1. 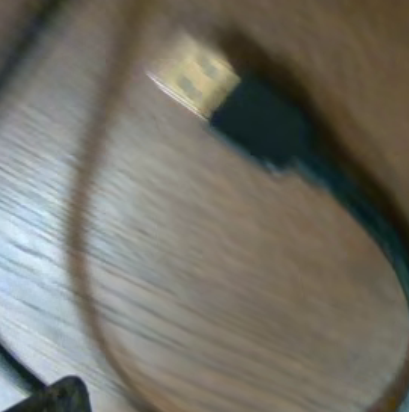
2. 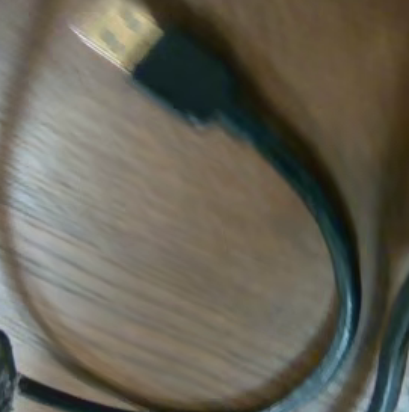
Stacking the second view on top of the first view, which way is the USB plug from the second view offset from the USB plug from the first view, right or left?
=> left
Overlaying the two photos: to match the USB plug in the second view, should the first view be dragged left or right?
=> left
